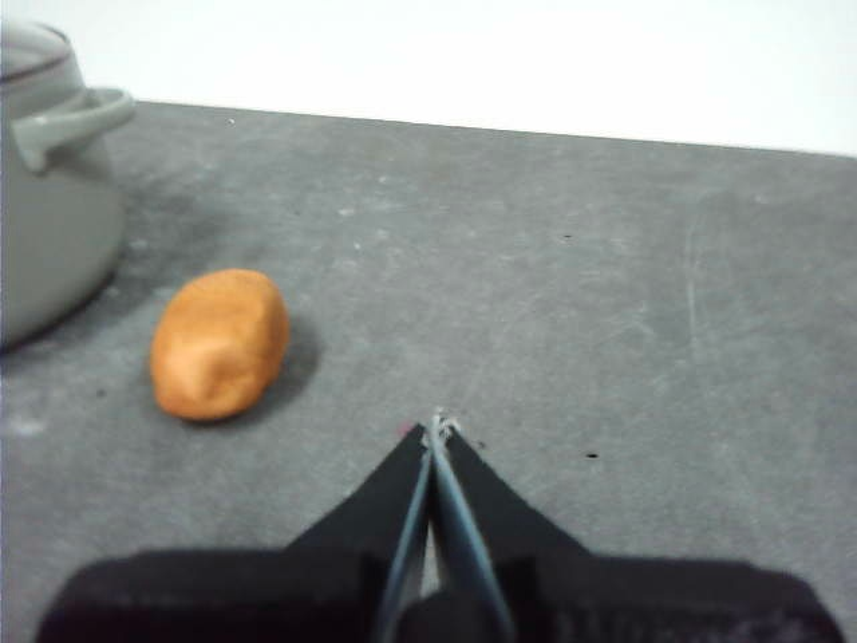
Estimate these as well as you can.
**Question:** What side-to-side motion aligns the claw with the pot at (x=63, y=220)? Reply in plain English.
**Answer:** The lateral move that lines the hand up with the pot at (x=63, y=220) is 19.8 centimeters left.

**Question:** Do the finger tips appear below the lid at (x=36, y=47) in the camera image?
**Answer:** Yes.

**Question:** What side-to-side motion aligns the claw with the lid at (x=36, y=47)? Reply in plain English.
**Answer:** The lateral move that lines the hand up with the lid at (x=36, y=47) is 22.8 centimeters left.

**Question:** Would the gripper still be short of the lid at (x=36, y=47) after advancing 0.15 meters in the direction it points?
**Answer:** Yes.

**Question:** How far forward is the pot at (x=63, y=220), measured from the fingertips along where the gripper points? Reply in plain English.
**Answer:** The approach depth from the fingertips to the pot at (x=63, y=220) is about 20.3 centimeters.

